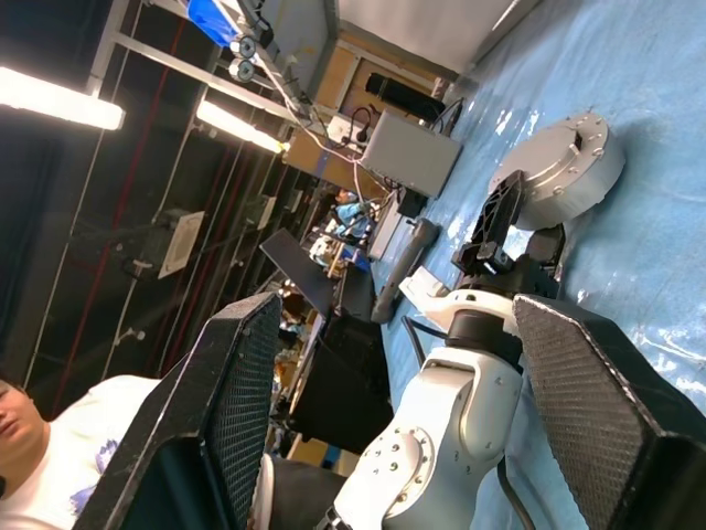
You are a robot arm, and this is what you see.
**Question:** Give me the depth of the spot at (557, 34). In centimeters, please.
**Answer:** 56.8 cm

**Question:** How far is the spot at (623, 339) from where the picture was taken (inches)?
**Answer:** 2.9 in

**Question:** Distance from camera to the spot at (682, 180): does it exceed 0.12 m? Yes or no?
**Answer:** yes

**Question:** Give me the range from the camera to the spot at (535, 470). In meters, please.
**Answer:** 0.240 m

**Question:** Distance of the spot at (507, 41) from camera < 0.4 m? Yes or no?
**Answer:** no

